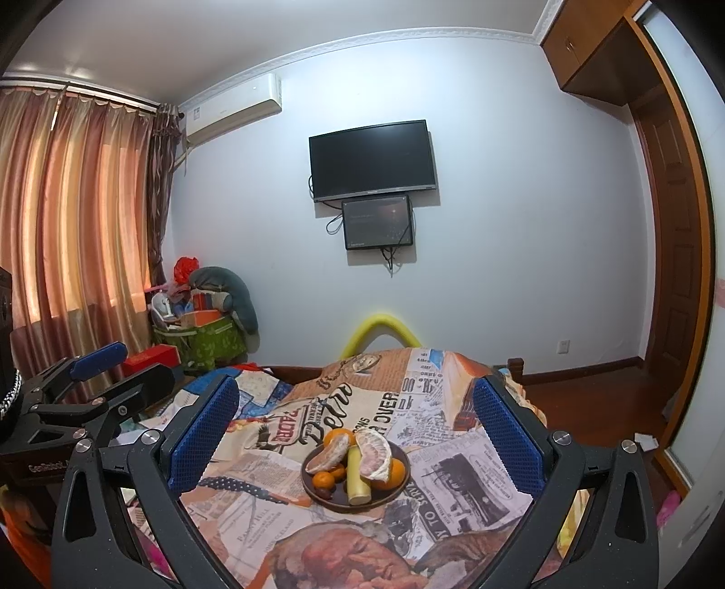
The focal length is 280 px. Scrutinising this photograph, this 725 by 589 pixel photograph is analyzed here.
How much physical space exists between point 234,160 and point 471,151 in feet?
5.31

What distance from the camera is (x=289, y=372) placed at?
3.959 feet

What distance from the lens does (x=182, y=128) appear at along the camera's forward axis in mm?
1795

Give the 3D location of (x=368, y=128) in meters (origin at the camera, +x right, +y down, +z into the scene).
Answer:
(0.088, -1.023, 1.444)

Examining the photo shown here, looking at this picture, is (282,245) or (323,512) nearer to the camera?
(323,512)

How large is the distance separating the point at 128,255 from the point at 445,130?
2.25 metres

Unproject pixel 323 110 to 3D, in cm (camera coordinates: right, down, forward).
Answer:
(-19.9, -126.1, 154.1)

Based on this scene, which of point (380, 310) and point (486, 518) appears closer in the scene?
point (486, 518)

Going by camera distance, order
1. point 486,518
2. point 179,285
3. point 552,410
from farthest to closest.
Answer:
point 179,285
point 552,410
point 486,518

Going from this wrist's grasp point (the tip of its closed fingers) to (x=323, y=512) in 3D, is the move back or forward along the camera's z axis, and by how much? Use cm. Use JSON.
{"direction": "forward", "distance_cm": 21.8}

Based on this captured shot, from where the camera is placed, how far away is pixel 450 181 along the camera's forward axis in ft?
4.82

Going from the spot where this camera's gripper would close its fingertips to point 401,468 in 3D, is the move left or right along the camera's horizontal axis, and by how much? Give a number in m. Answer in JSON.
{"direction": "right", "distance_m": 0.076}

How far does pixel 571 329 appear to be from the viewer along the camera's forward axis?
4.762ft

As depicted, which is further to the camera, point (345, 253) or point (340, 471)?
point (345, 253)

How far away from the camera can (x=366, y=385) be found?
0.77 m

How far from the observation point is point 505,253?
147.5cm

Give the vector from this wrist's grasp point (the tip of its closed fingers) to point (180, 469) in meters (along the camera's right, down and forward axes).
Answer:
(-0.060, 0.021, -0.061)

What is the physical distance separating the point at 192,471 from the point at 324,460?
1.324 feet

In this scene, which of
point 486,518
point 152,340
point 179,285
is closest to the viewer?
point 486,518

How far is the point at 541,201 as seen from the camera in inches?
53.23

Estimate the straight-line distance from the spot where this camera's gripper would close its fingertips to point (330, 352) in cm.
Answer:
174.5

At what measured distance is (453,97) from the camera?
1341 mm

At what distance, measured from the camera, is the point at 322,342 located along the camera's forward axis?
6.028ft

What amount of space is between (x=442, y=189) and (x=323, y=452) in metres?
1.51

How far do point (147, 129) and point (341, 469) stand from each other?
2.65 m

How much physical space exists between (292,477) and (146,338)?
68.44 inches

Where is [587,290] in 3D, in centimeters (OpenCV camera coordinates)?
(154.2, -6.8, 137.4)
